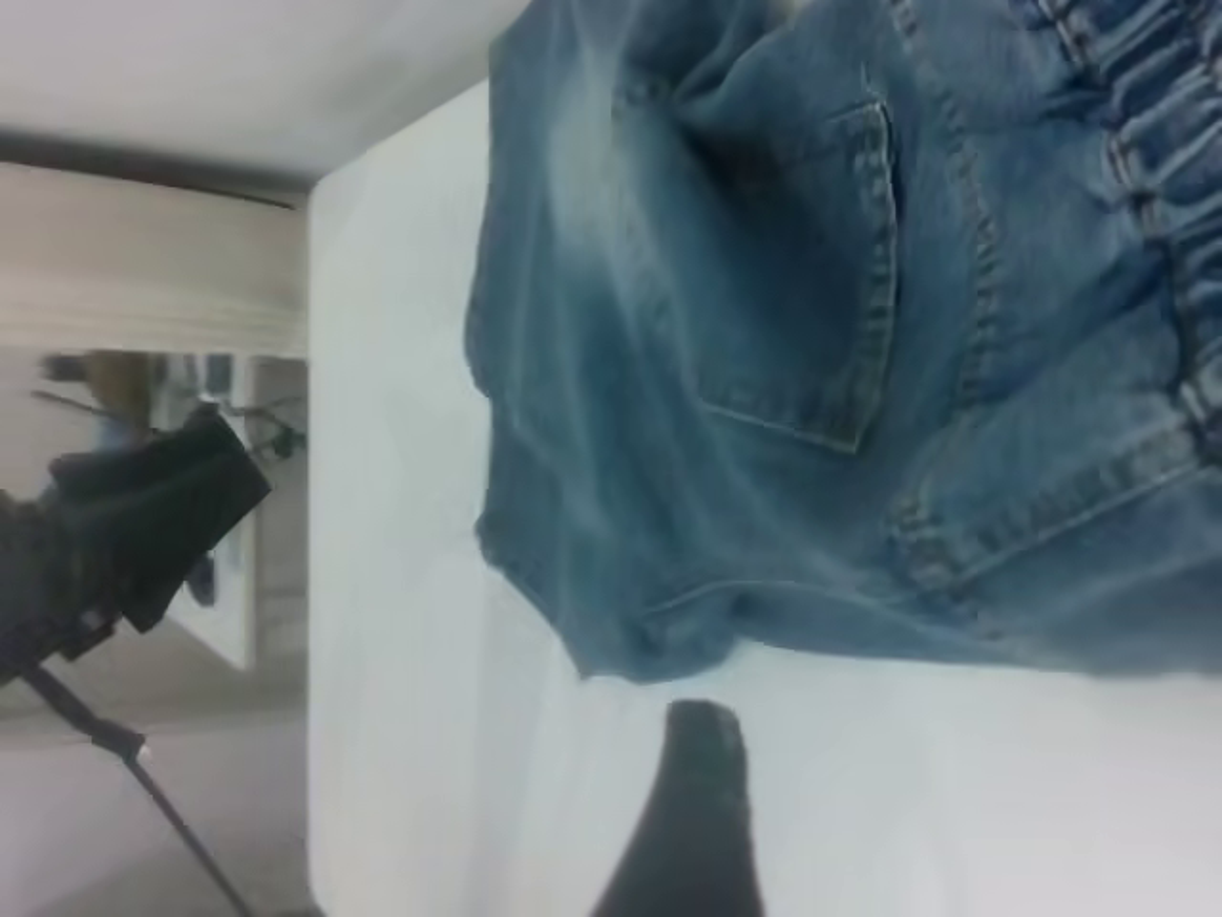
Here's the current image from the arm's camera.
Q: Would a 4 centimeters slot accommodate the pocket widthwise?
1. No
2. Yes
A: 1
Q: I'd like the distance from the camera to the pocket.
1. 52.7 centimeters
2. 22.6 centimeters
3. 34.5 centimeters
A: 3
